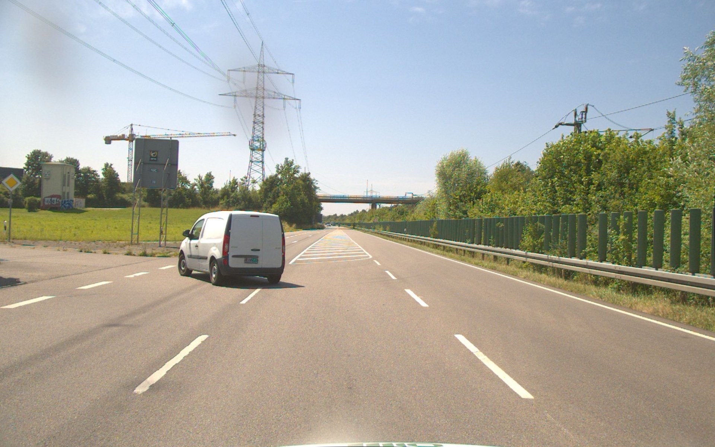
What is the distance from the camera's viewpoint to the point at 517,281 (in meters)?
17.4

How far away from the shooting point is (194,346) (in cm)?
745

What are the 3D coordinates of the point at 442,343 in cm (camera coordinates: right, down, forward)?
(103, 154, 785)

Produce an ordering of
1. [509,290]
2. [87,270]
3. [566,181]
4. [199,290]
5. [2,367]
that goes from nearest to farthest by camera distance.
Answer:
[2,367] < [199,290] < [509,290] < [87,270] < [566,181]

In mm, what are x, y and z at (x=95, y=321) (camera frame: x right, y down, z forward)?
(-4122, 1491, 9248)

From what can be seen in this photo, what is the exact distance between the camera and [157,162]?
3208 cm

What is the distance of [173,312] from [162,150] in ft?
77.3

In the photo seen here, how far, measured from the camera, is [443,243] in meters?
36.1

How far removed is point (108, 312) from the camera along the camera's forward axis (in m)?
10.1

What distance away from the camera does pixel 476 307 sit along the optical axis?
11.5m

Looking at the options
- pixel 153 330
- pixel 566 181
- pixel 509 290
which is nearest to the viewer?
pixel 153 330

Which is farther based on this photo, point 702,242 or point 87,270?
point 87,270

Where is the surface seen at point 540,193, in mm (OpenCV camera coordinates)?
(8064, -1149, 27356)

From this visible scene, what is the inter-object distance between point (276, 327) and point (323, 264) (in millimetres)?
13642

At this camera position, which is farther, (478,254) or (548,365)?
(478,254)

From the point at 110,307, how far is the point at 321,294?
172 inches

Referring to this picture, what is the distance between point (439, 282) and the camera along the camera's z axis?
16.4m

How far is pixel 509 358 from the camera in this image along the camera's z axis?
23.3 feet

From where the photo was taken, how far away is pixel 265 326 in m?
9.09

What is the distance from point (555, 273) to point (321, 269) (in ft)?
25.0

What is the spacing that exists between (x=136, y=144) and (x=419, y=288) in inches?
892

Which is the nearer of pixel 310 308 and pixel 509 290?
pixel 310 308

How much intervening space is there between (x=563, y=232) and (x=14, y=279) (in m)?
15.0
